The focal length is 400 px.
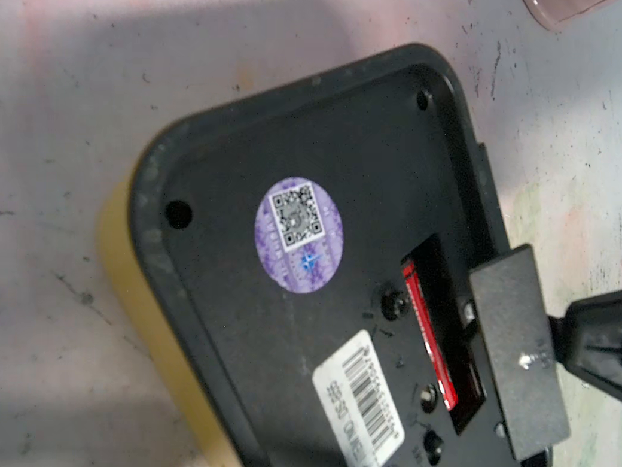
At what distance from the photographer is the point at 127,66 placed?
0.100 m

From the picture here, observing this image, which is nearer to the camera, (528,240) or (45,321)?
(45,321)

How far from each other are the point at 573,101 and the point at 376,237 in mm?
223

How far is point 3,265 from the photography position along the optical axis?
8.3cm

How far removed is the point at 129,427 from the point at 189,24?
96 mm

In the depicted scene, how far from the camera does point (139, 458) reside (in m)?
0.094

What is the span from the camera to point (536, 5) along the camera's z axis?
218 millimetres

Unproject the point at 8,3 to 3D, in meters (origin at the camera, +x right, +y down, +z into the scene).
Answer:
(-0.063, -0.044, 0.087)

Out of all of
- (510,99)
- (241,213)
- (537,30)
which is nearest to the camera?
(241,213)

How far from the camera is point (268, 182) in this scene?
8.6cm

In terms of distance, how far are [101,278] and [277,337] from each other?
44 mm

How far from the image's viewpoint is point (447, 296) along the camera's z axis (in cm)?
11.7

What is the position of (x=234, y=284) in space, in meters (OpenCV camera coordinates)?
(-0.015, 0.010, 0.078)

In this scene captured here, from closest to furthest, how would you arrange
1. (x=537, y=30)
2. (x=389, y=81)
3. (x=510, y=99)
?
(x=389, y=81), (x=510, y=99), (x=537, y=30)

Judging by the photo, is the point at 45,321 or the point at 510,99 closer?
the point at 45,321

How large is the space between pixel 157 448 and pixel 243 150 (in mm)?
71

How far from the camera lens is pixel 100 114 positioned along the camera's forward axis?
0.096 metres

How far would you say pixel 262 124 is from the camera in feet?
0.278

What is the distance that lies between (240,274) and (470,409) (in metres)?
0.083

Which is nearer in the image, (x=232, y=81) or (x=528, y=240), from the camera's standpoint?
(x=232, y=81)

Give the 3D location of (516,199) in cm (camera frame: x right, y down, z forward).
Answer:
(10.5, -1.5, 20.7)

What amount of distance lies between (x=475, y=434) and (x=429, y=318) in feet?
0.124

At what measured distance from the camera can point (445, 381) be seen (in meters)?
0.113
